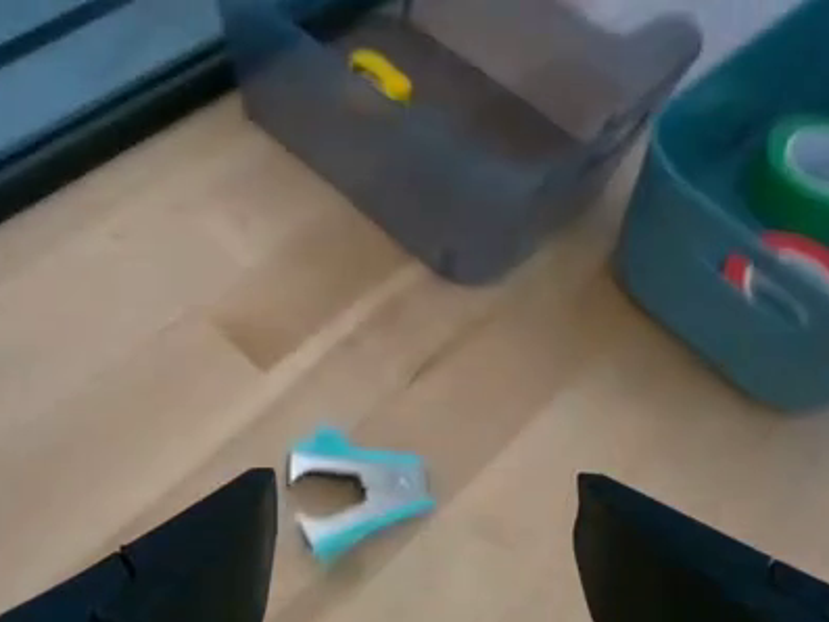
Were the wrist camera rolled upside down about its lens axis, would the teal stapler remover near (x=393, y=489) show up to the right or left of the green tape roll near (x=823, y=168)?
right
To pass between the teal stapler remover near (x=393, y=489) and the red tape roll near (x=792, y=274) without going around either, which side of the red tape roll near (x=792, y=274) should the fingers skim past, right or left?
left
Treated as a south-up map, would the green tape roll near (x=823, y=168) lie to the north of the teal stapler remover near (x=393, y=489)?
no
